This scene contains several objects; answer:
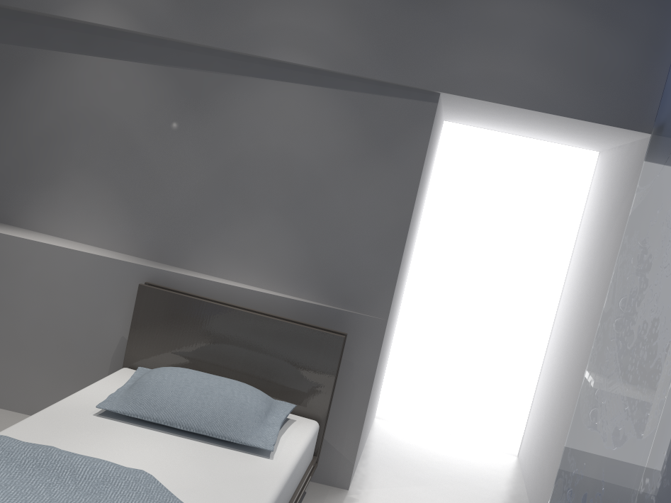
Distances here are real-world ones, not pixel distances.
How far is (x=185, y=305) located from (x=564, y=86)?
2.00 meters

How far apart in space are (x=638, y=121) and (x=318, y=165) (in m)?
1.45

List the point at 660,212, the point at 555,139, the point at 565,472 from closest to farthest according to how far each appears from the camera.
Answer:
the point at 660,212, the point at 565,472, the point at 555,139

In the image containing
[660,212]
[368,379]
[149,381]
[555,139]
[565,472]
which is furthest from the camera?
[555,139]

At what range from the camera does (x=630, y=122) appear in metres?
2.76

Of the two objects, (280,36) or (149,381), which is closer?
(149,381)

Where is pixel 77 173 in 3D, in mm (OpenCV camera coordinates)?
(-1337, -406, 3283)

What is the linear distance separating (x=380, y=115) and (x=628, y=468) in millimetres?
1805

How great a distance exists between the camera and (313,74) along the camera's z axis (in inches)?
118

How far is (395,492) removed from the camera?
10.6 feet

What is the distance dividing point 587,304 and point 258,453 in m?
1.86

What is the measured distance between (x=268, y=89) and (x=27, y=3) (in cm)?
128

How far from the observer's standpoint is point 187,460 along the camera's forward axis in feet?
7.43

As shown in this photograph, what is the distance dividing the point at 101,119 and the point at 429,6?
67.7 inches

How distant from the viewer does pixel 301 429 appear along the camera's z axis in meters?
2.74

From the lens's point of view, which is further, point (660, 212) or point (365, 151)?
point (365, 151)

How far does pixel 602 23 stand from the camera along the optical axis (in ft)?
9.00

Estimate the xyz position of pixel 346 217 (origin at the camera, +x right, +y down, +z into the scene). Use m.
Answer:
(0.05, -0.16, 3.04)

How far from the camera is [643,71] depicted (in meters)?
2.74

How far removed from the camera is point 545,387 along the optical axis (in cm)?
372

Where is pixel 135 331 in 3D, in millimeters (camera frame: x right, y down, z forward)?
(-965, 389, 3046)

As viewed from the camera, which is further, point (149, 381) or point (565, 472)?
point (565, 472)

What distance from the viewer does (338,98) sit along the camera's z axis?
2997mm
